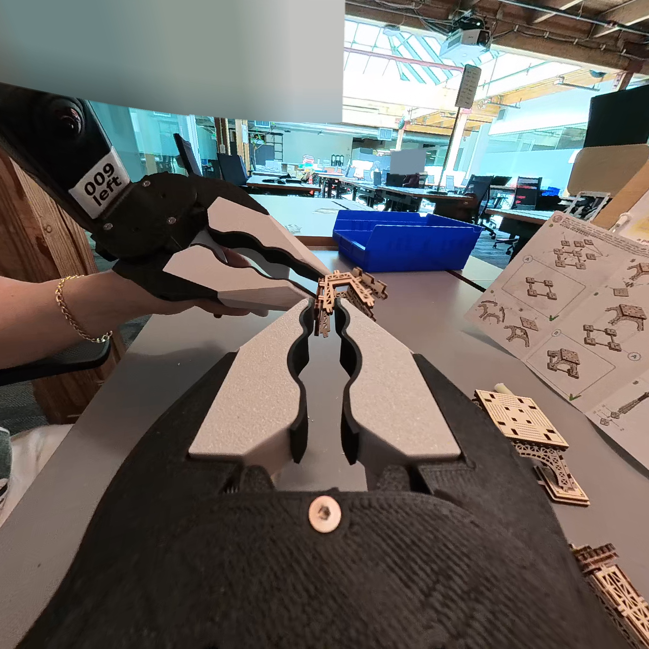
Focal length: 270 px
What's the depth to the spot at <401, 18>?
About 407.4 cm.
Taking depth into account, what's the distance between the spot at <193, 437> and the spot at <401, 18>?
About 622.0 cm.
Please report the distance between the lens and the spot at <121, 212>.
About 18.0 cm.
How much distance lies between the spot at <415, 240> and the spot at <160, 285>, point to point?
About 52.8 cm.
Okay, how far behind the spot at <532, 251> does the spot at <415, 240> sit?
About 23.8 cm.
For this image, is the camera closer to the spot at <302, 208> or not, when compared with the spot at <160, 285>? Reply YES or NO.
NO.
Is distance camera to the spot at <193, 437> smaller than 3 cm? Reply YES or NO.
NO.
